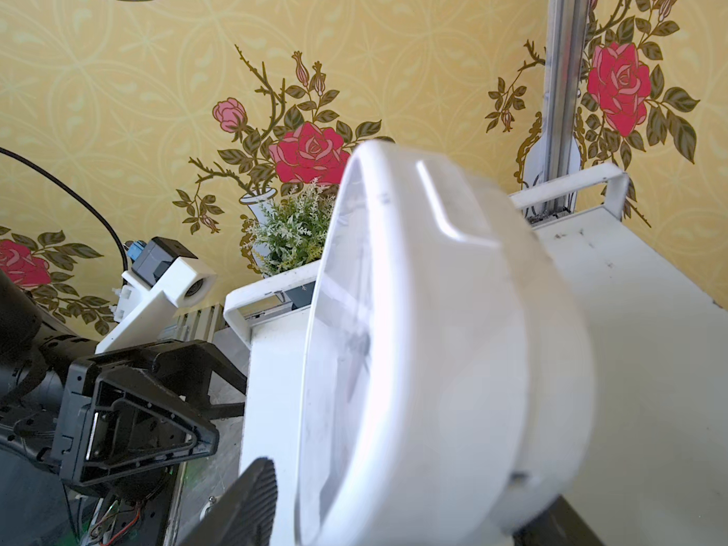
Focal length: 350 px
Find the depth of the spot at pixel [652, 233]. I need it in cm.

I'd say 51.0 centimetres.

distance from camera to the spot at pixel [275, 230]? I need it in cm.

Maybe 57.3 centimetres.

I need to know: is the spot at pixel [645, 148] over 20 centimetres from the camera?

Yes

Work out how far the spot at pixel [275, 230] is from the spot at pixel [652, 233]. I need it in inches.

About 22.9 inches, straight-line.

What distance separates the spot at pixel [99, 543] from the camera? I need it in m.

Approximately 0.471 metres.

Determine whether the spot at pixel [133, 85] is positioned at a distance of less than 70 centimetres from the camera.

Yes

